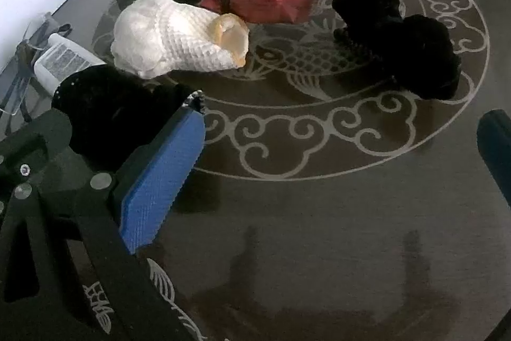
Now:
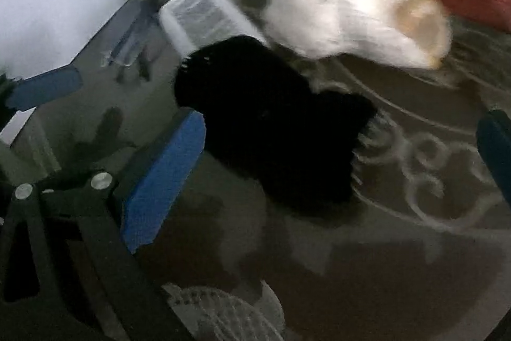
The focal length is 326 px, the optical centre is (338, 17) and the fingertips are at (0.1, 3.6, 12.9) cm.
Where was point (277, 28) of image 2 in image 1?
[121, 58]
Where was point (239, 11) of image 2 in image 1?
[94, 56]
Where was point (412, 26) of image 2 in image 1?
[221, 37]
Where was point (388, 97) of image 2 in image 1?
[213, 95]
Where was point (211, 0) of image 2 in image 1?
[72, 51]
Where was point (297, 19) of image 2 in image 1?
[134, 45]
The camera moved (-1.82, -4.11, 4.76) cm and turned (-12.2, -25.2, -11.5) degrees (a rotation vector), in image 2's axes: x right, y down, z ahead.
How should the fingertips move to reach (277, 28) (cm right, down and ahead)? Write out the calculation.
Match in image 1: (121, 58)
Lens distortion: significant, but it mostly cancels in the depth
Corrected for the turn = (121, 58) rotated by (12.2, 25.2, 11.5) degrees = (292, -38)
Disparity in y = -38 − 28 = -66 px
Pixels from centre = -38 − 17 = -55 px
Depth = (focal length × move down − pixels from centre × move ahead) / disparity = (326 × (-4.11) − (-55) × 4.76) / (-66) = (-1339.86 − (-261.8)) / (-66) = -1078.06 / (-66) = 16.3 cm
Right of the camera = (x − centre x) × depth / focal length = (277 − 338) × 16.3 / 326 = -3.1 cm
Down from the camera = (y − centre y) × depth / focal length = (28 − 17) × 16.3 / 326 = 0.6 cm
From the fingertips = (right, down, depth) − fingertips = (-3.1, 0.6, 16.3) − (0.1, 3.6, 12.9) = (-3.2, -3.0, 3.4) cm
Would the fingertips close on that exact spot? no
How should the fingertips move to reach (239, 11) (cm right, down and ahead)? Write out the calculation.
Match in image 1: (94, 56)
Lens distortion: significant, but it mostly cancels in the depth
Corrected for the turn = (94, 56) rotated by (12.2, 25.2, 11.5) degrees = (273, -43)
Disparity in y = -43 − 11 = -54 px
Pixels from centre = -43 − 17 = -60 px
Depth = (focal length × move down − pixels from centre × move ahead) / disparity = (326 × (-4.11) − (-60) × 4.76) / (-54) = (-1339.86 − (-285.6)) / (-54) = -1054.26 / (-54) = 19.5 cm
Right of the camera ≈ -6.1 cm
Down from the camera ≈ -0.3 cm
From the fingertips = (right, down, depth) − fingertips = (-6.1, -0.3, 19.5) − (0.1, 3.6, 12.9) = (-6.2, -3.9, 6.6) cm
Would the fingertips close on that exact spot? no
